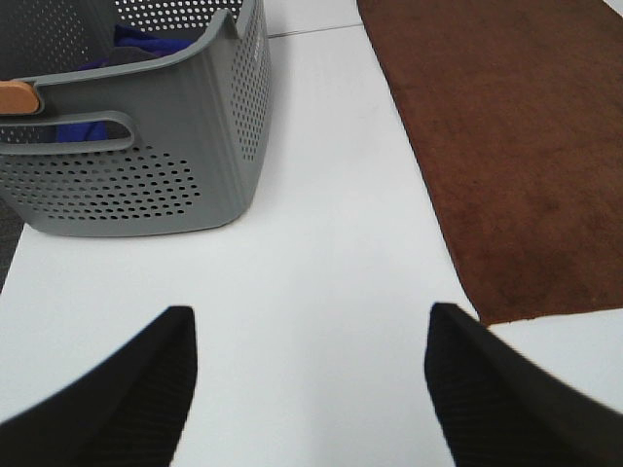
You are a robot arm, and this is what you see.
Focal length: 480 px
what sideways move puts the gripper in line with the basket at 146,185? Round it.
13 centimetres to the left.
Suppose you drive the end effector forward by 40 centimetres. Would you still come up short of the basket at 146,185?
No.
